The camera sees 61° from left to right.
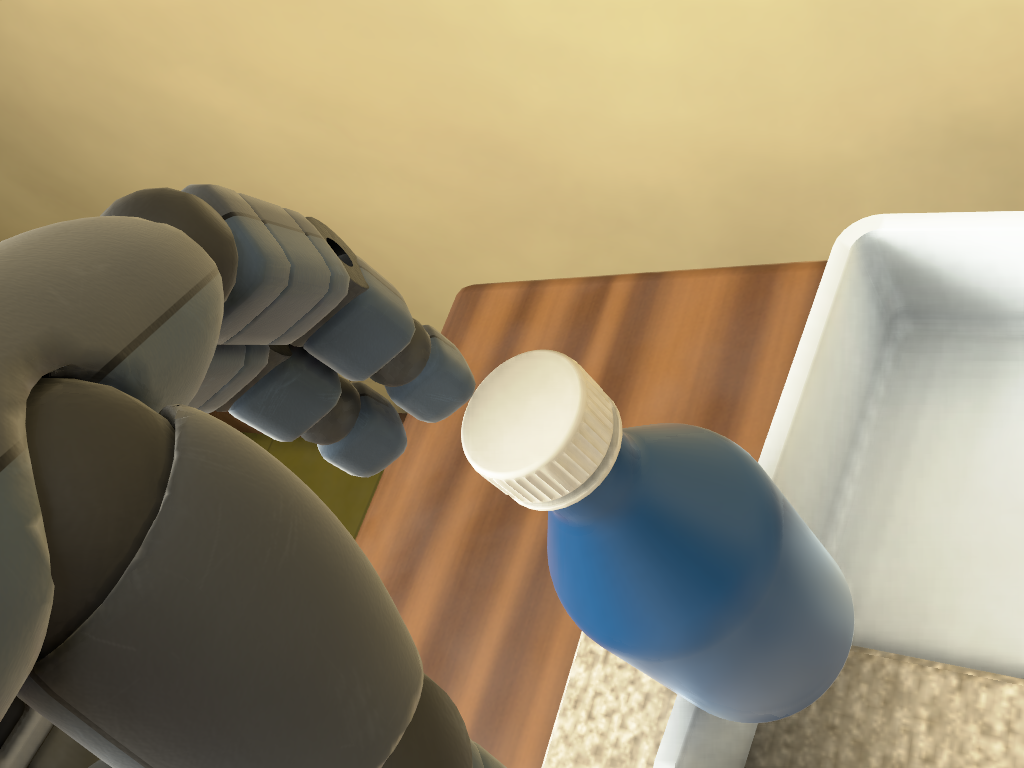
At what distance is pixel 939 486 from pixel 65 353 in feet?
0.970

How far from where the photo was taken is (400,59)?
2.286ft

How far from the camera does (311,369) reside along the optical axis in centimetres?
16.2

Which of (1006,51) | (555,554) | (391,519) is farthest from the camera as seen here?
(1006,51)

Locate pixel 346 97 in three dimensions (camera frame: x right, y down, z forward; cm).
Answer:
(-14.4, -25.0, 76.3)

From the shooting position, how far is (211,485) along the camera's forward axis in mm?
71

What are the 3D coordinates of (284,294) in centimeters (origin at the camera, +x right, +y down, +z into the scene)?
(-3.3, -1.3, 12.8)

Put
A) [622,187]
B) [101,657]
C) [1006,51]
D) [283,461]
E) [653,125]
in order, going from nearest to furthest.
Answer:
[101,657] < [1006,51] < [653,125] < [622,187] < [283,461]

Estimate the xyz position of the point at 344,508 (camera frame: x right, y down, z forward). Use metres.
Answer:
(-0.305, 0.227, 1.594)

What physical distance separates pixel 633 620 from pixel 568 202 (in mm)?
643

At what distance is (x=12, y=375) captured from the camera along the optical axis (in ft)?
0.217

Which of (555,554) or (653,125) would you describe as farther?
(653,125)

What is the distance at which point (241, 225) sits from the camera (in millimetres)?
120

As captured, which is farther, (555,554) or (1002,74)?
(1002,74)

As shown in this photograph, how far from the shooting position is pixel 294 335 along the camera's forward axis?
0.146m

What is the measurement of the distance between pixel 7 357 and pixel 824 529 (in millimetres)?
290

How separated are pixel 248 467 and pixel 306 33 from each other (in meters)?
0.709

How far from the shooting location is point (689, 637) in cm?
18.7

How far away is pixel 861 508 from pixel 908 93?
0.369 meters

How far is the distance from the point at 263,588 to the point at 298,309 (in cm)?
7.3

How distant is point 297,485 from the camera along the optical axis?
0.261ft

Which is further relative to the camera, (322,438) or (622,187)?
(622,187)

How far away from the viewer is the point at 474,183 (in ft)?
2.675
